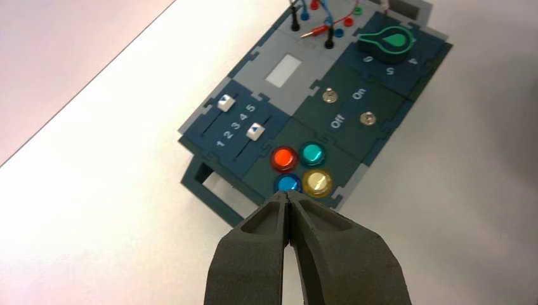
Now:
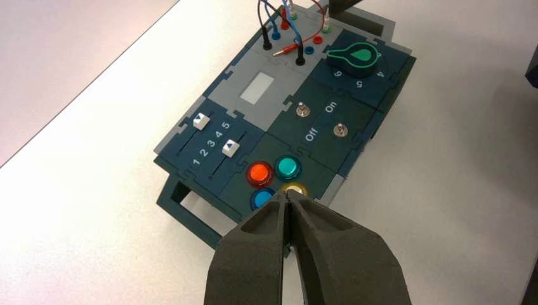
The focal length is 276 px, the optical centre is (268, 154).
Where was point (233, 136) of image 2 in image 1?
[258, 120]
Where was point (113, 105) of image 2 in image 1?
[136, 82]
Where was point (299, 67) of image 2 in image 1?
[328, 51]
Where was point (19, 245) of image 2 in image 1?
[49, 214]
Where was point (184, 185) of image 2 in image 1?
[208, 166]
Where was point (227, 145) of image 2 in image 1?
[252, 128]
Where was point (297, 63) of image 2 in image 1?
[326, 47]
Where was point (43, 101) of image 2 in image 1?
[68, 76]
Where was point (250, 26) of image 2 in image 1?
[278, 5]
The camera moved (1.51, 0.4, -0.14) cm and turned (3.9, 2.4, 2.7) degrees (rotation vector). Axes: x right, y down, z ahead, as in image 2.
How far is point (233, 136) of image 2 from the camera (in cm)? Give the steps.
Same point in image 1: (258, 120)
Lens distortion: small
With the camera's turn undone = (258, 120) rotated by (-3.9, -2.4, -2.7) degrees = (245, 140)
Disparity in x = 245 - 233 = 12 px
Pixels from centre = 245 - 268 = -23 px
Depth = (focal length · move right - pixels from centre · move ahead) / disparity = (276 · 1.51 - (-23) · (-0.14)) / 12 = (416.76 - 3.22) / 12 = 413.54 / 12 = 34.5 cm
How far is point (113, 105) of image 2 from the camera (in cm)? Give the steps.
Same point in image 1: (136, 82)
Lens distortion: small
With the camera's turn undone = (136, 82) rotated by (-3.9, -2.4, -2.7) degrees = (121, 107)
Disparity in x = 121 - 113 = 8 px, too small to triangulate
Depth ≈ 49.2 cm
